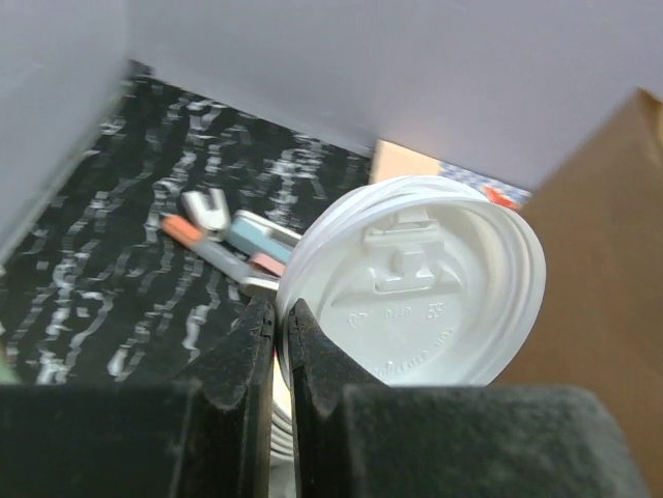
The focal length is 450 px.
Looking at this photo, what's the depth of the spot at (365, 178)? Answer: Around 67.3cm.
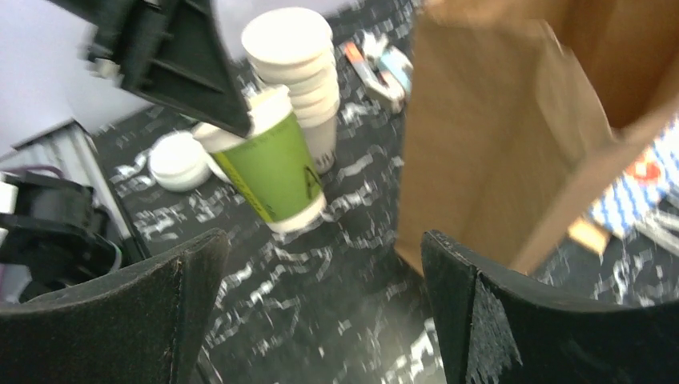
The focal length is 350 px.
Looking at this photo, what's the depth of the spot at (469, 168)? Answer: Around 22.8cm.
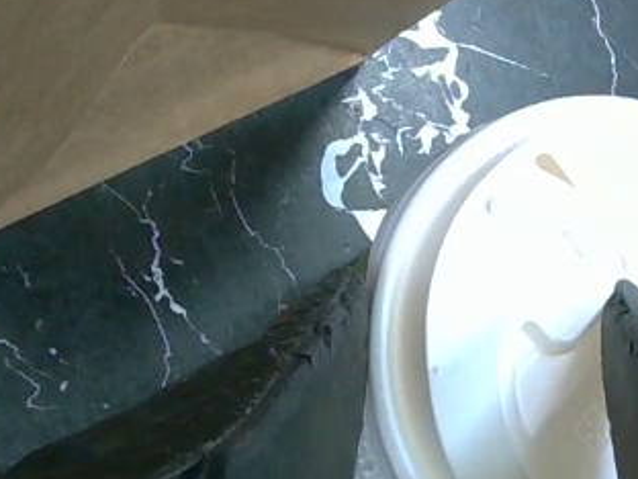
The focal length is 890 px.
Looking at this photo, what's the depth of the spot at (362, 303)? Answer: Around 14.1cm.
